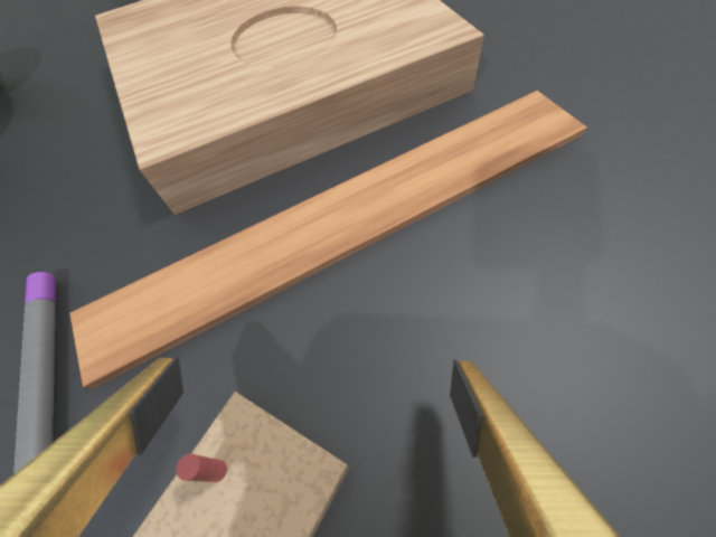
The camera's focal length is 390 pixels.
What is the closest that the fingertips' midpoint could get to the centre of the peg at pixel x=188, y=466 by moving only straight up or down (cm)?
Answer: 4
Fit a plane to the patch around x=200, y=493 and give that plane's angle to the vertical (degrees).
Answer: 90
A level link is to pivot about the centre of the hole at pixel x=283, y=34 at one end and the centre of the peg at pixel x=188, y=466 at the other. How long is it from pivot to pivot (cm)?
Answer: 19
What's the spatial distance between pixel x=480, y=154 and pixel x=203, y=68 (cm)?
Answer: 14
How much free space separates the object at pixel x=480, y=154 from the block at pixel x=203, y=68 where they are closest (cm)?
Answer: 2
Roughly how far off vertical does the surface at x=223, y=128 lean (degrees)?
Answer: 89
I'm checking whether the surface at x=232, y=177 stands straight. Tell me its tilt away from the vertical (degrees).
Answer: 0
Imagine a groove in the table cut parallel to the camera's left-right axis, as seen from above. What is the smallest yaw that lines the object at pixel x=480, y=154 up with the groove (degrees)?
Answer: 29
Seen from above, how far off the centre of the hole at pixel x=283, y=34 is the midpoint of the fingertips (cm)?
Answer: 17
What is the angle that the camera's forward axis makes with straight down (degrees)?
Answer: 31
